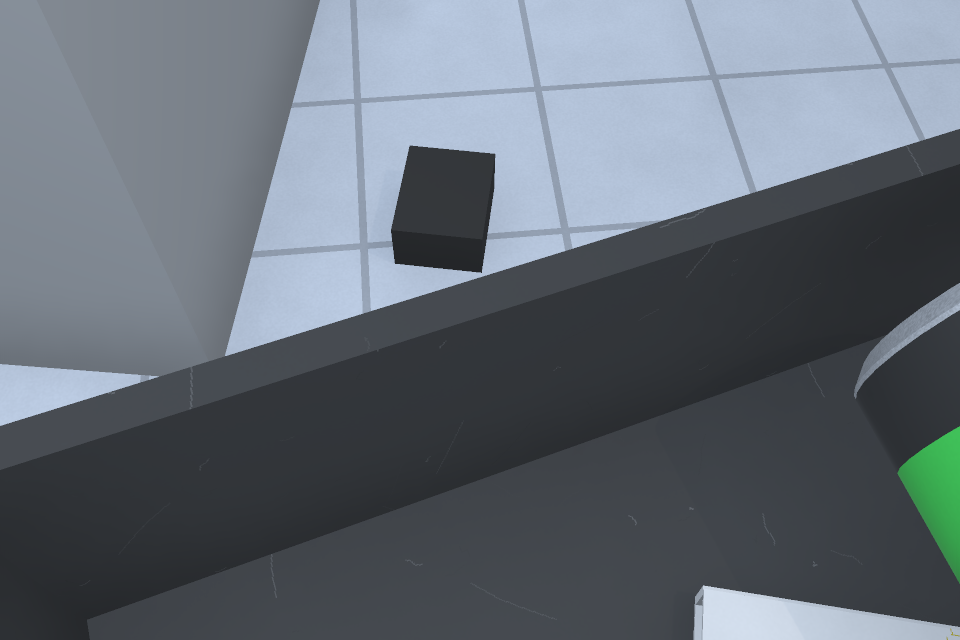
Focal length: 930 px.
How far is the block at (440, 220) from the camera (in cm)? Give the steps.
Actual size ~ 3.4 cm
Edges: (436, 267), (448, 149)
Size in pixels = sqrt((448 - 436)**2 + (267 - 149)**2) = 119 px
Depth = focal length * actual size / size in pixels = 930 * 3.4 / 119 = 26.6 cm
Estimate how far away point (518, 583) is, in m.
0.207
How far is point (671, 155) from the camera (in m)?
0.281
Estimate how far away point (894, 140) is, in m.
0.285
